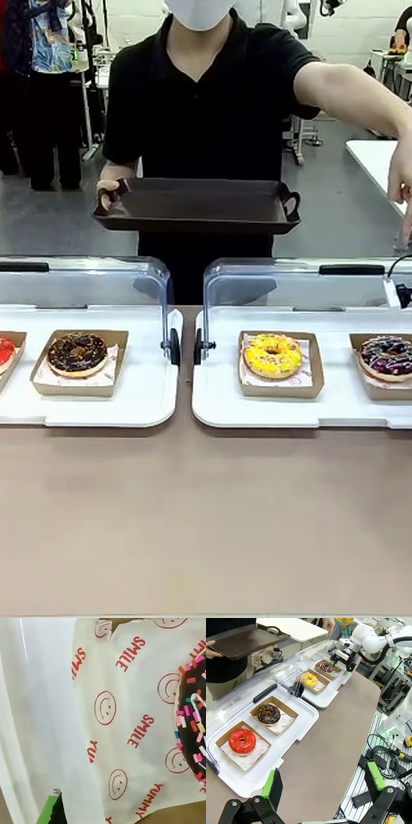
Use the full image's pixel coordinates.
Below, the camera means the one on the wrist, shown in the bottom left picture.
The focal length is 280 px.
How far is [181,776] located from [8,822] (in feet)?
0.437

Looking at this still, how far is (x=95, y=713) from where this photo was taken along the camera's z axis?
0.472ft

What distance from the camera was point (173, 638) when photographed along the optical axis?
0.145 meters

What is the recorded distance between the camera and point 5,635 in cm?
14.8

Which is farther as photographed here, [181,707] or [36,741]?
[36,741]

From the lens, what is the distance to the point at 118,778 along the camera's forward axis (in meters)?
0.162

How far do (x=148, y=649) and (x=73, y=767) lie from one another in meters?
0.083

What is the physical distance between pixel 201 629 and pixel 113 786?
0.103 meters

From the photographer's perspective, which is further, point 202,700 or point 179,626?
point 179,626

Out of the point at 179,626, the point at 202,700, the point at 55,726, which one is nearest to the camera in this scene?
the point at 202,700

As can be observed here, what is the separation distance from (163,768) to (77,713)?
0.202 feet

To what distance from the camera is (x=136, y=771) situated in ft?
0.542

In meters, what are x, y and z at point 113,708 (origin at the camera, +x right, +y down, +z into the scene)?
(0.006, -0.007, 0.155)

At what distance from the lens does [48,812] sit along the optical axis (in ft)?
0.397

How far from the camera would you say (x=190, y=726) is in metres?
0.126

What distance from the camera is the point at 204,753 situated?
12.6 centimetres

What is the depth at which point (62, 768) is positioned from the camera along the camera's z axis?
169 millimetres

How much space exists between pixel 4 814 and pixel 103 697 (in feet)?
0.400

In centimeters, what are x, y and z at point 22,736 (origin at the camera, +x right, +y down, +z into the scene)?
(-4.8, 0.9, 16.1)

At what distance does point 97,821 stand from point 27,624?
0.131 m

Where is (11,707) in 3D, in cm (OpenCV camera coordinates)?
(-5.2, -0.8, 15.3)

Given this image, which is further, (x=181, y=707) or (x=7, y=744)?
(x=7, y=744)

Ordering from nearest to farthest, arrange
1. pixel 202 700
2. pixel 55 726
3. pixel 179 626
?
pixel 202 700 < pixel 179 626 < pixel 55 726
